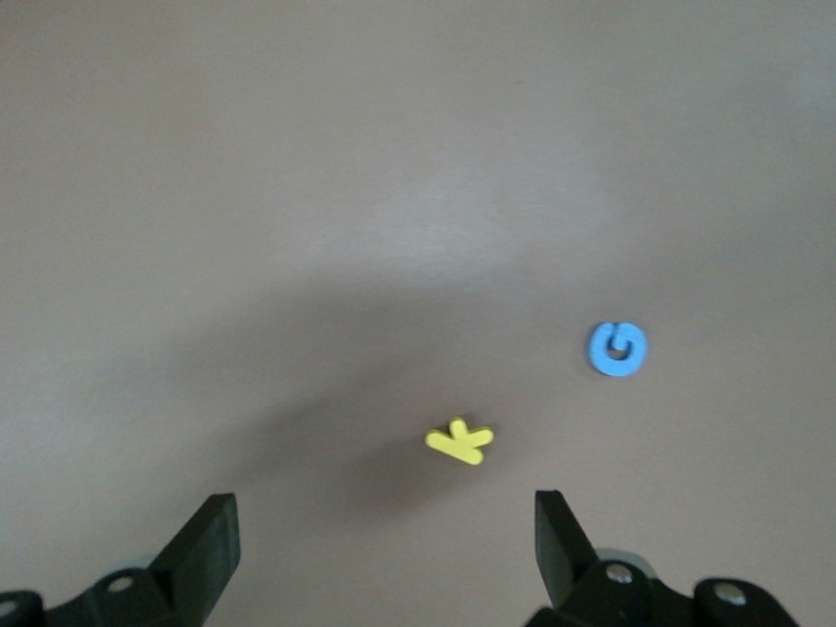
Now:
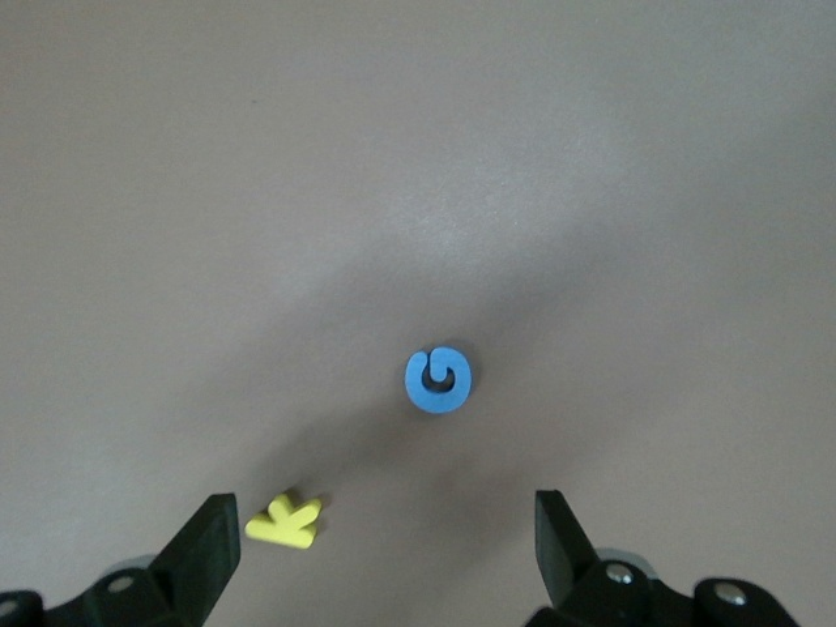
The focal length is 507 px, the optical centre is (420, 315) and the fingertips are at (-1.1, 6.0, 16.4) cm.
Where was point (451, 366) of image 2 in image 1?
[631, 340]
